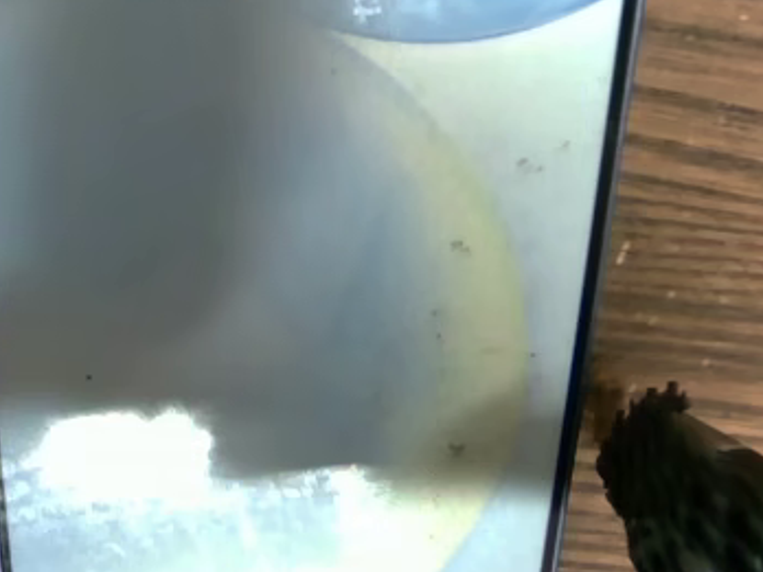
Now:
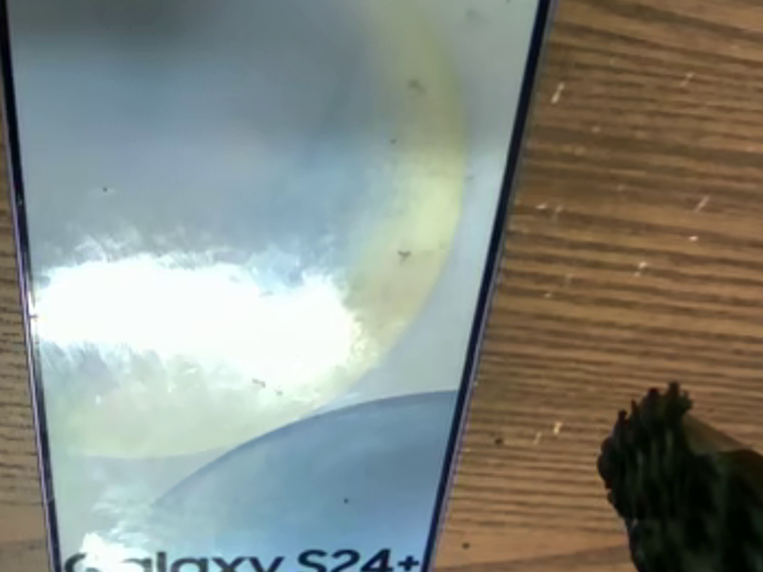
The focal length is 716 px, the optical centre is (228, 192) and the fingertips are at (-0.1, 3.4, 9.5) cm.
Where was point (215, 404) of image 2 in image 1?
out of view
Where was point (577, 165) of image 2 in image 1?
[652, 336]
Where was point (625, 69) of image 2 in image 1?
[702, 224]
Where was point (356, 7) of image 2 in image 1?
[384, 160]
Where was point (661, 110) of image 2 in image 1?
[747, 271]
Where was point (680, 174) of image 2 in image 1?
out of view
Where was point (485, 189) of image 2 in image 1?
[551, 378]
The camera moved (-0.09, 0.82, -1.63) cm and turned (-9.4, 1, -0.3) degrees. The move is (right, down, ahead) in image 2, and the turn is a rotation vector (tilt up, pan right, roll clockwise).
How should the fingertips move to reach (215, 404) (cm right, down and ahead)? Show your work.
In image 1: out of view, so can't triangulate
Estimated depth: about 12.7 cm
Right of the camera = (x - centre x) * depth / focal length = (215 - 228) * 12.7 / 716 = -0.2 cm
Down from the camera = (y - centre y) * depth / focal length = (404 - 192) * 12.7 / 716 = 3.8 cm
From the fingertips = (right, down, depth) - fingertips = (-0.2, 3.8, 12.7) - (-0.1, 3.4, 9.5) = (-0.1, 0.4, 3.2) cm
Between the fingers? no
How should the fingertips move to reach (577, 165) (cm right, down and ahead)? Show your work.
In image 1: (652, 336)
Lens distortion: small
Corrected for the turn = (652, 336) rotated by (9.4, -1, 0.3) degrees = (627, 218)
Disparity in y = 218 - 165 = 53 px
Pixels from centre = 218 - 192 = 26 px
Depth = (focal length * move down - pixels from centre * move ahead) / disparity = (716 * 0.82 - 26 * (-1.63)) / 53 = (587.12 - (-42.38)) / 53 = 629.5 / 53 = 11.9 cm
Right of the camera = (x - centre x) * depth / focal length = (577 - 228) * 11.9 / 716 = 5.8 cm
Down from the camera = (y - centre y) * depth / focal length = (165 - 192) * 11.9 / 716 = -0.4 cm
From the fingertips = (right, down, depth) - fingertips = (5.8, -0.4, 11.9) - (-0.1, 3.4, 9.5) = (5.9, -3.8, 2.4) cm
Between the fingers? no
